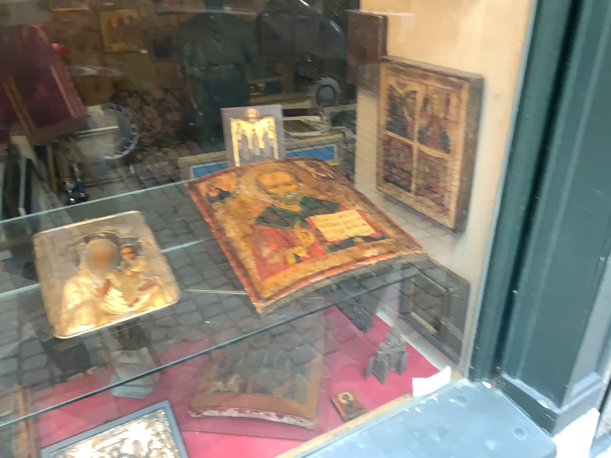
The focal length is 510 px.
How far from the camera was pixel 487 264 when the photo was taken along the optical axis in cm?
110

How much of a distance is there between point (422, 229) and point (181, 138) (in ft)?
2.72

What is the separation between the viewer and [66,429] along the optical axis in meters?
1.11

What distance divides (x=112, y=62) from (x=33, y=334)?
38cm

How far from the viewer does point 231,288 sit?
852 millimetres

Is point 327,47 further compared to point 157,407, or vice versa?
point 157,407

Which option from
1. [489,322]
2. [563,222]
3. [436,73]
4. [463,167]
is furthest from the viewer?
[489,322]

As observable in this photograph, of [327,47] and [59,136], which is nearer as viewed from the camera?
[59,136]

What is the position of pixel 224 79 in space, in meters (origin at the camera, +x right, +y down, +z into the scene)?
(-0.10, -0.20, 0.66)

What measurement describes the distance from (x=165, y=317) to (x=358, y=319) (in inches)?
14.5

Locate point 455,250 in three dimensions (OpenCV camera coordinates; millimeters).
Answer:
(364, 50, 1192)

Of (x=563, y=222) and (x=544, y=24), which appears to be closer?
(x=544, y=24)

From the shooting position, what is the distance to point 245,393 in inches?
39.5

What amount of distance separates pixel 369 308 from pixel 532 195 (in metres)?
0.39

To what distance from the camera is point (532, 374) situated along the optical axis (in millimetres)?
1168

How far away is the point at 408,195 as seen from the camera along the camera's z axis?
0.94 meters

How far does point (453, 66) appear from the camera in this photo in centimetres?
105

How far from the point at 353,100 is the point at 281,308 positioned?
1.27 feet

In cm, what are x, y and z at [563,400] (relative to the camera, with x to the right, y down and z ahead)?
(59, 39, 115)

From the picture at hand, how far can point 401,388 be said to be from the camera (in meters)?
1.27

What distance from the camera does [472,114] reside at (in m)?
1.05

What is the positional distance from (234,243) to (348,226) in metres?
0.33

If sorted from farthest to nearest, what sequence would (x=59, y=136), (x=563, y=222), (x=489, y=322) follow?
(x=489, y=322), (x=563, y=222), (x=59, y=136)
